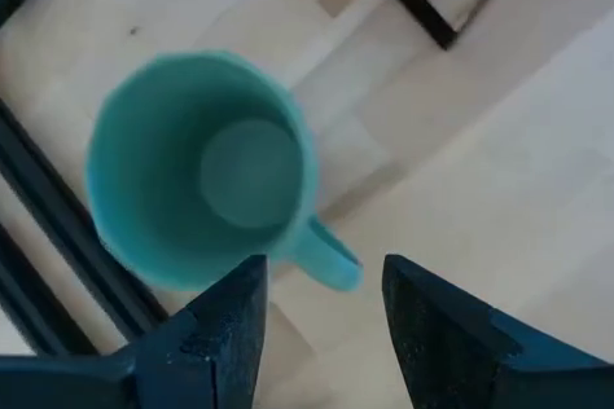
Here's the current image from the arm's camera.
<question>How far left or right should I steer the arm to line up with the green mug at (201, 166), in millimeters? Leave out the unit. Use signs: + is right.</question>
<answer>-59</answer>
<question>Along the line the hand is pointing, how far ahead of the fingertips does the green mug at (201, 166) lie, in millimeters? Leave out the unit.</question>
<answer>140</answer>
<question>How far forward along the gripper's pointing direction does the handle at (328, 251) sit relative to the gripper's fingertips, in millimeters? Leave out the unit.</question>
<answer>43</answer>
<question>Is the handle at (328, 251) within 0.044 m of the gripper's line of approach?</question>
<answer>yes</answer>
